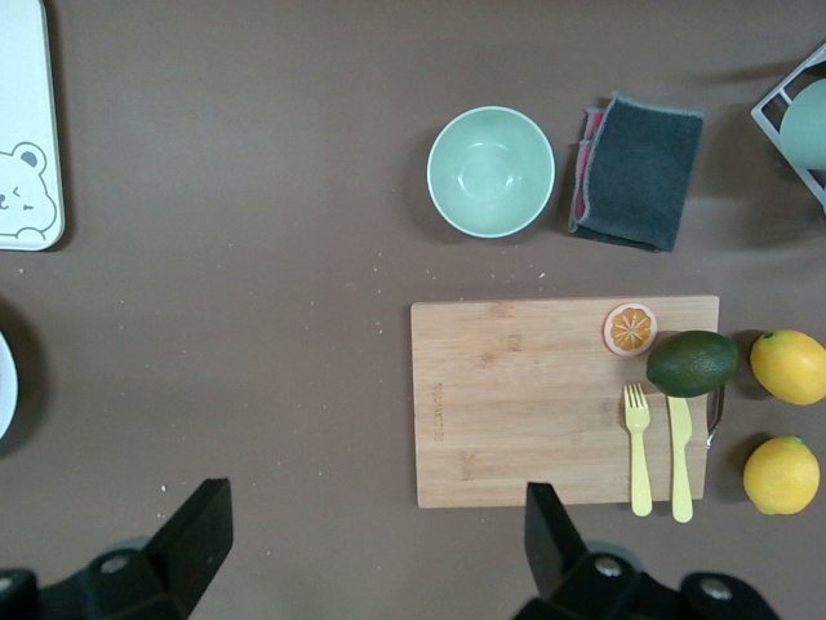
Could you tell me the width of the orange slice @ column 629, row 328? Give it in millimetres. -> I'd say 59 mm.
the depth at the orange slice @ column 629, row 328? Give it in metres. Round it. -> Roughly 0.53 m.
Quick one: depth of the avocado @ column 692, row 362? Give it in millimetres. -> The depth is 478 mm.
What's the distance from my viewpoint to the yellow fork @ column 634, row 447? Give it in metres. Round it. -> It's 0.55 m away.
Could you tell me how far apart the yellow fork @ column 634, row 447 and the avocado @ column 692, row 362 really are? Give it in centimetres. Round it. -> Roughly 13 cm in a straight line.
